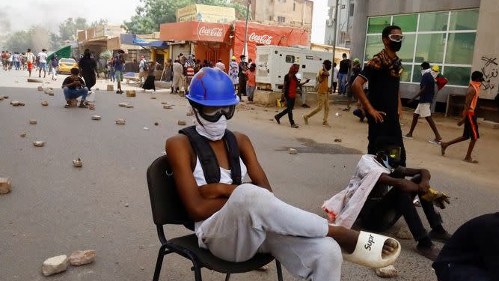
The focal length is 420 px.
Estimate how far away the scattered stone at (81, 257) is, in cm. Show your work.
Edges: (68, 259), (95, 257)
Physical size ≈ 20.2 cm
Apparent size = √((95 − 68)² + (259 − 257)²) = 27 px
Distance from the camera = focal length × physical size / apparent size = 420 × 20.2 / 27 = 314.2 cm
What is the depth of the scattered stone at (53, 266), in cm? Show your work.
Edges: (41, 269), (68, 262)
Physical size ≈ 19.9 cm
Apparent size = √((68 − 41)² + (269 − 262)²) = 28 px
Distance from the camera = focal length × physical size / apparent size = 420 × 19.9 / 28 = 298.5 cm
